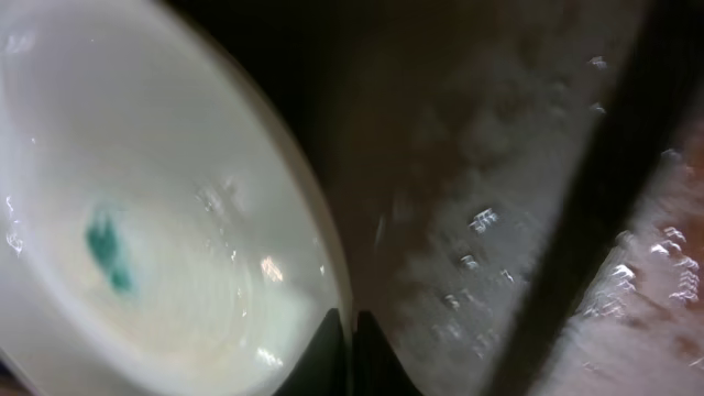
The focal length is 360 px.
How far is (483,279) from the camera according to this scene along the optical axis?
0.430 ft

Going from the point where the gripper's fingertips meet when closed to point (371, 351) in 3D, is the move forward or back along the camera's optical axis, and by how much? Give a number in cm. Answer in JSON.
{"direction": "back", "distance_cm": 2.6}

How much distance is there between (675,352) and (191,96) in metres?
0.189

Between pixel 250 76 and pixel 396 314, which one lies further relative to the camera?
pixel 396 314

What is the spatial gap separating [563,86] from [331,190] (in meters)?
0.078

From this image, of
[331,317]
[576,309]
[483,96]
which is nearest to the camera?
[331,317]

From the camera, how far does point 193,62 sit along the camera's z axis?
0.341 feet

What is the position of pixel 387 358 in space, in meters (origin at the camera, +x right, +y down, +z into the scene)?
(0.007, 0.030, 0.067)

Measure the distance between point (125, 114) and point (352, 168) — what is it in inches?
2.95

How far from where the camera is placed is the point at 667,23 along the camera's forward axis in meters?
0.091

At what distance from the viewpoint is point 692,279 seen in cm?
11.7

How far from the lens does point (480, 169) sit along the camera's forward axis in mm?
115

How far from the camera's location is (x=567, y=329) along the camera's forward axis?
0.133m

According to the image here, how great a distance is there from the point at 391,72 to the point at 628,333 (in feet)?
0.418

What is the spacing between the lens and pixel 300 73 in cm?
11.2

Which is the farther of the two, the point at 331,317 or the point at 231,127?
the point at 231,127

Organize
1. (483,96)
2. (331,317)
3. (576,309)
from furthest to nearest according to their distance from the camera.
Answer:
(576,309) > (483,96) > (331,317)

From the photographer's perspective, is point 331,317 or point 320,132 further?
point 320,132

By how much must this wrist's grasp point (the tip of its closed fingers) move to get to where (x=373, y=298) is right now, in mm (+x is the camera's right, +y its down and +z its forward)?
(10, 6, 48)

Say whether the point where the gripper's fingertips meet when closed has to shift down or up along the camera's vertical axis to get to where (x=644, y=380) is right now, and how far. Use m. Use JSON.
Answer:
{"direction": "down", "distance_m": 0.036}

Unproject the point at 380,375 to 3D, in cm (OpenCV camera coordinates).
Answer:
(0.5, 3.0, 6.0)

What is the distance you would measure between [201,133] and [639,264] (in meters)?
0.148

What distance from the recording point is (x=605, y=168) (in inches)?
4.23

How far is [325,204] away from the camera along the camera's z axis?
12.8 centimetres

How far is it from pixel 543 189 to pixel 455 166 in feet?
0.094

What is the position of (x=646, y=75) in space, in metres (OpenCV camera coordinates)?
(0.081, -0.033, 0.096)

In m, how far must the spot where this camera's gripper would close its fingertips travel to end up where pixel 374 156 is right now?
0.055
